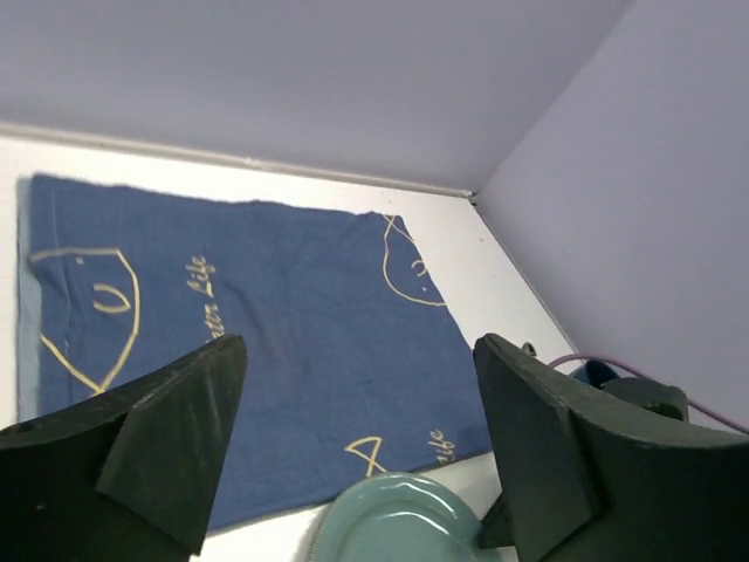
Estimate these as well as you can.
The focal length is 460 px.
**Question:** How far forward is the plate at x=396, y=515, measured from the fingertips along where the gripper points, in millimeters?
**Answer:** 29

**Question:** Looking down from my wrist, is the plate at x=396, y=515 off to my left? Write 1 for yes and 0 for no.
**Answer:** 0

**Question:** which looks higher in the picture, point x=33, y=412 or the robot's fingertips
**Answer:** the robot's fingertips

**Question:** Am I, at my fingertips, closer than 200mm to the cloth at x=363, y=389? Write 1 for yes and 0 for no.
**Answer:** 0

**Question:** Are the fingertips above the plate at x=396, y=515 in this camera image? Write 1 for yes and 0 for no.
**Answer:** 1

